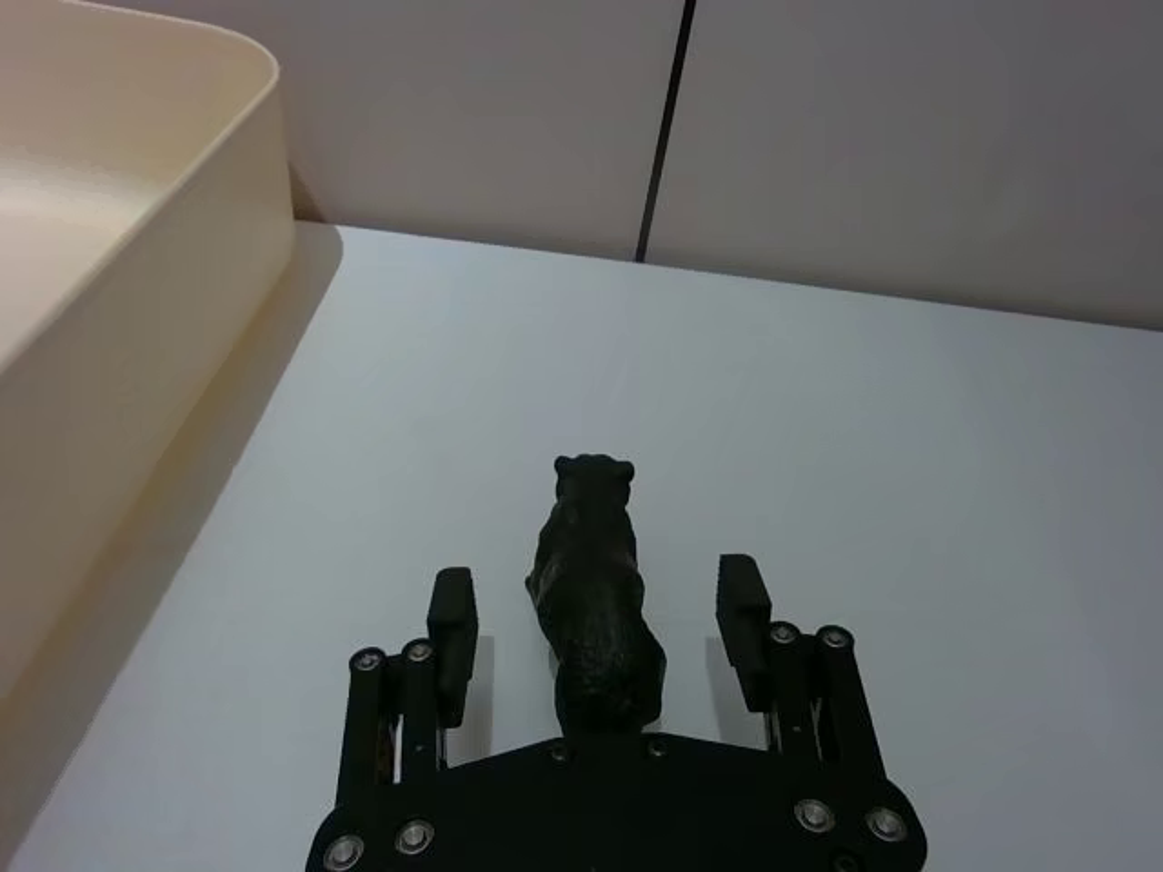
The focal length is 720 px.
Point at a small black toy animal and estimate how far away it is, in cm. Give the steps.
Location: (587, 591)
Edges: (534, 605), (642, 587)
Span in pixels = √((642 - 534)² + (605 - 587)²) = 109 px
Real span ≈ 2.5 cm
Depth = focal length × real span / span in pixels = 720 × 2.5 / 109 = 16.5 cm
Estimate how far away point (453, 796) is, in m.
0.11
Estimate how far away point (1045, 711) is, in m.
0.21
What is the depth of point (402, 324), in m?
0.30
